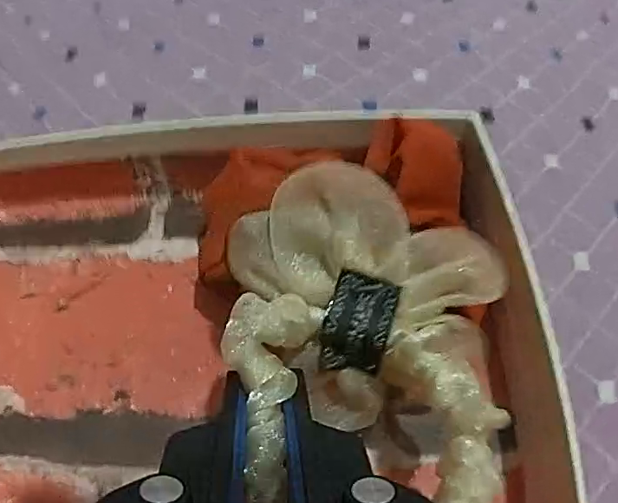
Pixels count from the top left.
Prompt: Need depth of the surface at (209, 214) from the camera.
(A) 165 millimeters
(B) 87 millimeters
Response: (A)

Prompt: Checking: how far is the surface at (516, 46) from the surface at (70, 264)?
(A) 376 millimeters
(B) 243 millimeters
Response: (B)

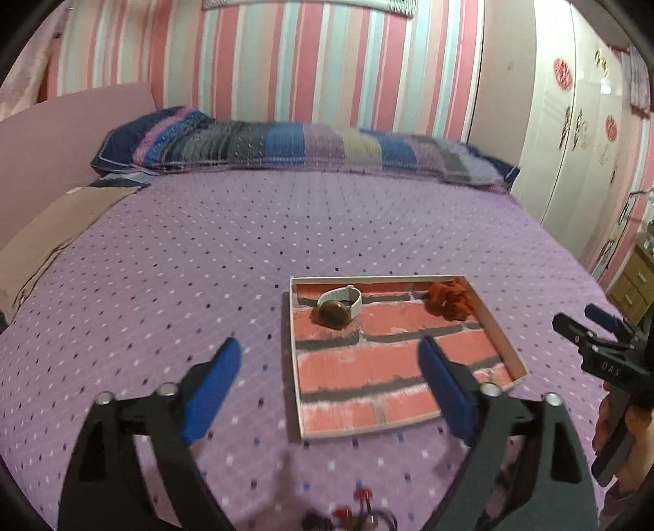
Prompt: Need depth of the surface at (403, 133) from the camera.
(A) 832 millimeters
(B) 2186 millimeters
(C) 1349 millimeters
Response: (C)

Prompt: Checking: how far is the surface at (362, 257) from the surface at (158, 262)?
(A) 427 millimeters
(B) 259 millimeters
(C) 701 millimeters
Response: (A)

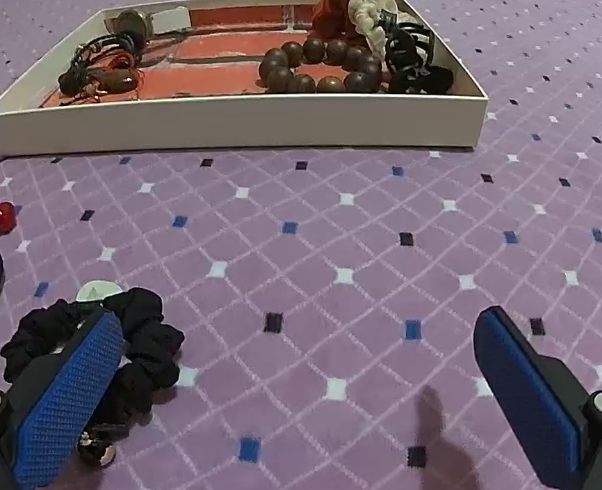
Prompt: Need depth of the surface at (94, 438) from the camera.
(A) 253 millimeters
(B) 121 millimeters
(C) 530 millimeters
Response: (B)

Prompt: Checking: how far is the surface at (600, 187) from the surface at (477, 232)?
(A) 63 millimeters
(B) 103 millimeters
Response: (B)

